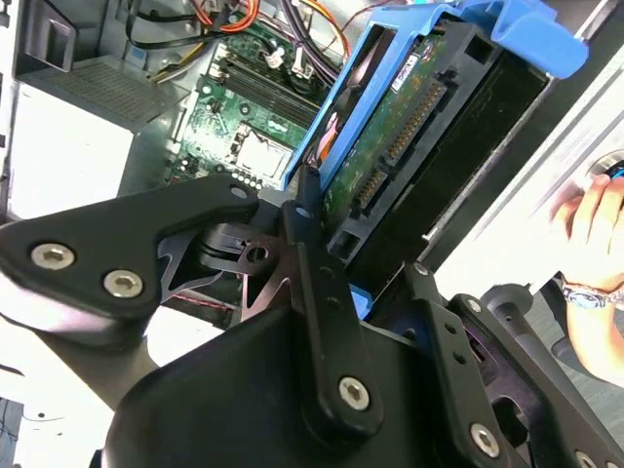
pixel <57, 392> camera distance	0.06 m.
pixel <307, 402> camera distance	0.06 m.
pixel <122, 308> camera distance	0.06 m.
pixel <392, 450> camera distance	0.07 m.
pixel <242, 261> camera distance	0.11 m.
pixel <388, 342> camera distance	0.09 m.
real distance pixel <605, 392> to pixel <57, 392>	2.64 m.
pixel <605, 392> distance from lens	2.01 m.
